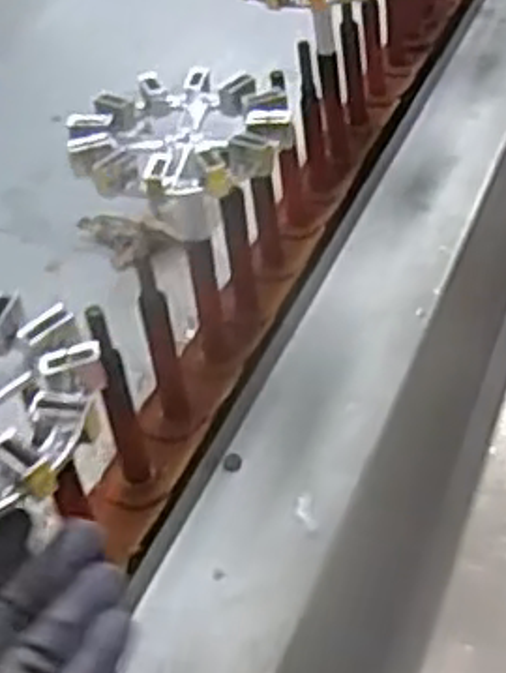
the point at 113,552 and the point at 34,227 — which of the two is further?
the point at 34,227

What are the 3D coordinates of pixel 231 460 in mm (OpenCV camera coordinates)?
(-13, 75, 660)

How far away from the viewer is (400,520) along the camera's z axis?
77.8 cm

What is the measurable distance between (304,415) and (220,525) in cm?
9.6

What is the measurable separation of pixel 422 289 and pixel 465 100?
271mm

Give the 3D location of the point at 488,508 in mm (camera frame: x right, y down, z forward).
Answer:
(185, 135, 830)

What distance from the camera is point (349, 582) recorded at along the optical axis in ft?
2.447

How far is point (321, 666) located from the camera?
71.6 cm

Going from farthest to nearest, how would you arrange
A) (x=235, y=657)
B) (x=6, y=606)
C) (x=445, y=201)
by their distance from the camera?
(x=445, y=201) > (x=235, y=657) > (x=6, y=606)

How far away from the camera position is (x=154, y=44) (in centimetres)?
111.6

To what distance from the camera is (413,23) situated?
981 millimetres

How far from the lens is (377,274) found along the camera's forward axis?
0.764m

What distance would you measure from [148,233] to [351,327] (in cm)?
19.1

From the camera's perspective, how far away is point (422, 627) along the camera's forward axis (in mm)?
754

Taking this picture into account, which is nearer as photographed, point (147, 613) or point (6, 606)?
point (6, 606)

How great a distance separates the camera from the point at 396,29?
958 millimetres

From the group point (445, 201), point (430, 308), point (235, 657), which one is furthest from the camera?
point (445, 201)

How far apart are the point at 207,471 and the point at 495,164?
37.9 centimetres

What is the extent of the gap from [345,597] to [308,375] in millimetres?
158

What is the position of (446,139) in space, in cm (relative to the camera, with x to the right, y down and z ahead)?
(16.8, -17.1, 89.7)

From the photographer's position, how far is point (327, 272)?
2.543 ft

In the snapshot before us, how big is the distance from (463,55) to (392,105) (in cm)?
14.2

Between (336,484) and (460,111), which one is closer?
(336,484)
